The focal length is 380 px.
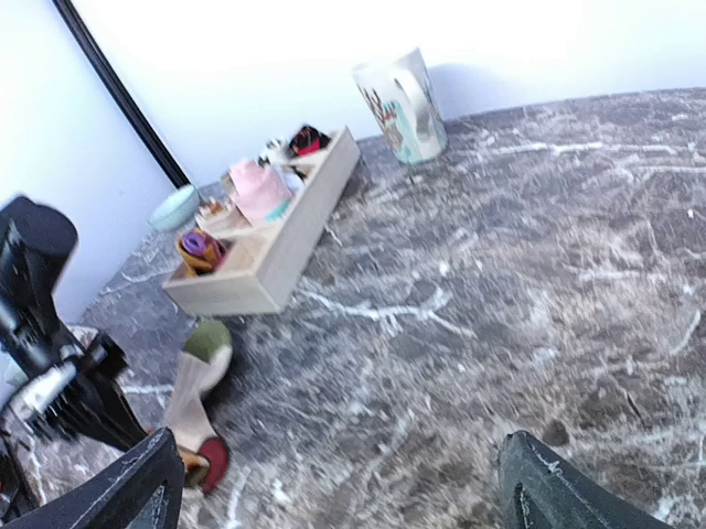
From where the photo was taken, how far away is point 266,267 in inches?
13.81

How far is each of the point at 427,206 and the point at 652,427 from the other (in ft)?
0.978

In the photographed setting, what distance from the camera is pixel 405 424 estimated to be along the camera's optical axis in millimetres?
224

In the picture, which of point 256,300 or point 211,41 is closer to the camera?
point 256,300

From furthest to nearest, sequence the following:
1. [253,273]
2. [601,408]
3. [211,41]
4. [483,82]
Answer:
[211,41]
[483,82]
[253,273]
[601,408]

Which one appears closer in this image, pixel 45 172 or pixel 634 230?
pixel 634 230

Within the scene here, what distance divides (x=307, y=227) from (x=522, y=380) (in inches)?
11.08

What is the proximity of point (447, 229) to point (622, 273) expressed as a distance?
0.550 feet

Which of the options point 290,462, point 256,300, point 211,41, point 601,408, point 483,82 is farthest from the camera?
point 211,41

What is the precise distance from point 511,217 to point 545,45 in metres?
0.314

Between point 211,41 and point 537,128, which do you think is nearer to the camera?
point 537,128

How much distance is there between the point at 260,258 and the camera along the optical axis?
35.0 cm

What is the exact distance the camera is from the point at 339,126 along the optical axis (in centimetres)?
65.6

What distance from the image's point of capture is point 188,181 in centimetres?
93.3

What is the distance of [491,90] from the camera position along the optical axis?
50.4cm

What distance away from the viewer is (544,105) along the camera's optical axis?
448 mm

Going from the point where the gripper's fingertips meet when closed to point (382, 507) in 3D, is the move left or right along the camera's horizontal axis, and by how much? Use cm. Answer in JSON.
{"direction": "right", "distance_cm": 2.3}

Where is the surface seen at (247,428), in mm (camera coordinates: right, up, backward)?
(-75, -129, -274)

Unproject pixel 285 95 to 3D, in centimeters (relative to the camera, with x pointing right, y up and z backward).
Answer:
(-10.7, 31.5, -64.7)

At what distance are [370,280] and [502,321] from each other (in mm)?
132

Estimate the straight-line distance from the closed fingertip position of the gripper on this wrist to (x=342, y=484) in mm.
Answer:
143

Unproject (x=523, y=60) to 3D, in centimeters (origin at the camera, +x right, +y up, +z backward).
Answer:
(26.1, 29.7, -44.9)

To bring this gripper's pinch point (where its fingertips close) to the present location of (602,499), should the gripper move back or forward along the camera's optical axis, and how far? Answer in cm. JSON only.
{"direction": "back", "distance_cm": 4.0}

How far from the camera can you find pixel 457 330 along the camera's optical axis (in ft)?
0.852

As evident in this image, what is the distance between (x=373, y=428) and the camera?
231mm

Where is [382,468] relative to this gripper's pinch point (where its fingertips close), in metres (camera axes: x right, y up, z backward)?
(0.024, -0.072, -0.113)

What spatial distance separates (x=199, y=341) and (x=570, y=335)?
0.329m
